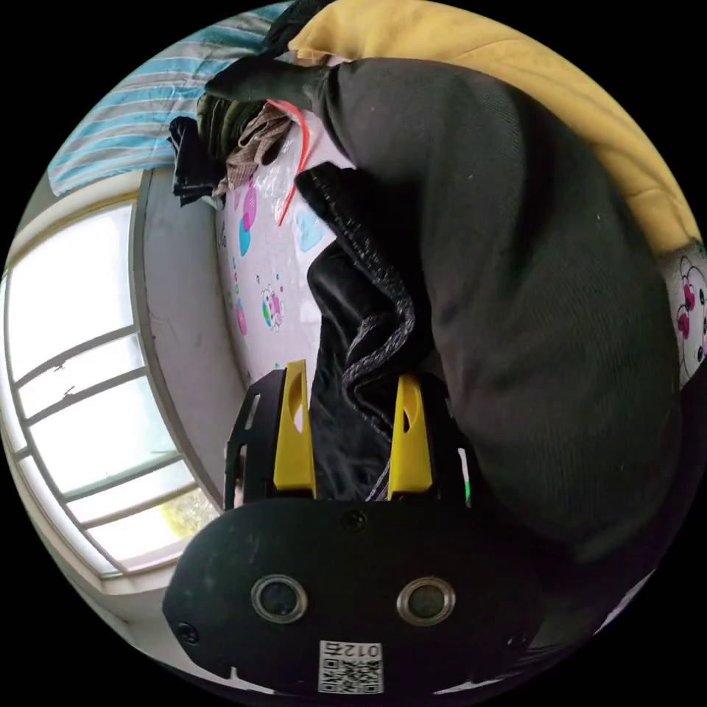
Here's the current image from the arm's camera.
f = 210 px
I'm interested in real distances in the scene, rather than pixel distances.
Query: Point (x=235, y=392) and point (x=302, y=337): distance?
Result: 101.6 centimeters
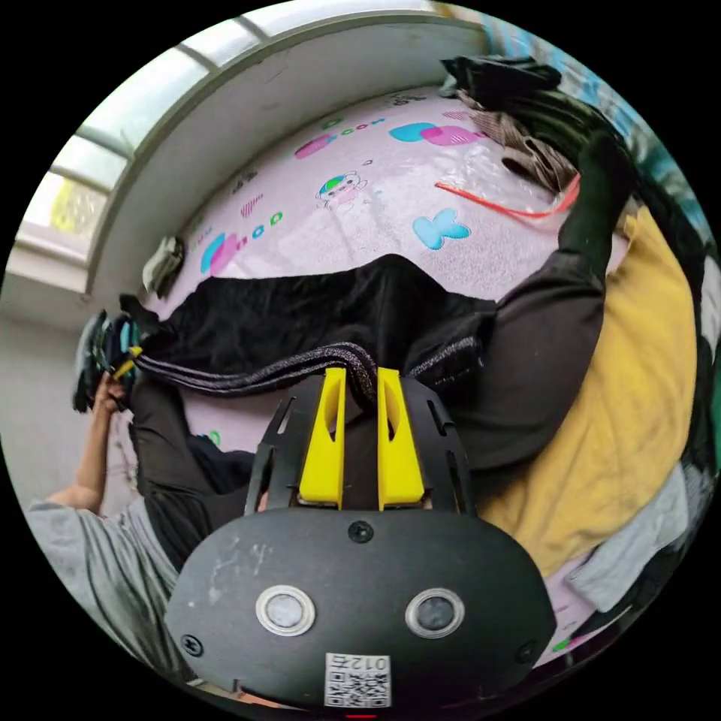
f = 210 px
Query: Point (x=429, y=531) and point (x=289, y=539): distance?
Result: 3.6 centimeters
